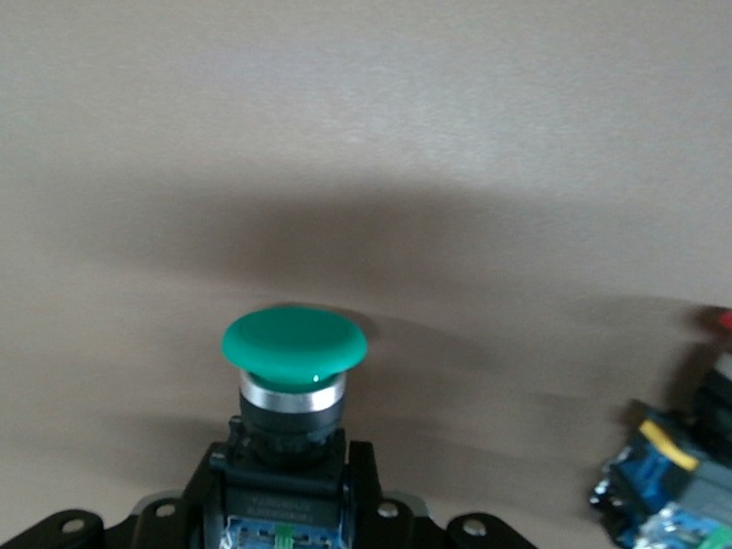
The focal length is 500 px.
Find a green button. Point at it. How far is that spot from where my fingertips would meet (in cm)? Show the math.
Where the fingertips would meet: at (293, 472), depth ≈ 16.4 cm
Green button: at (292, 347), depth ≈ 12.4 cm
Forward = object depth - fingertip depth = 12.4 - 16.4 = -4.0 cm
Right of the fingertips ≈ 0.2 cm
Down from the fingertips ≈ -4.6 cm
Distance = sqrt(forward^2 + right^2 + down^2) = sqrt((-4.0)^2 + 0.2^2 + (-4.6)^2) = 6.1 cm
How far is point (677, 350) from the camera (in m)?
0.148
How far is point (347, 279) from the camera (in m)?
0.155
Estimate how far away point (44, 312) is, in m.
0.170
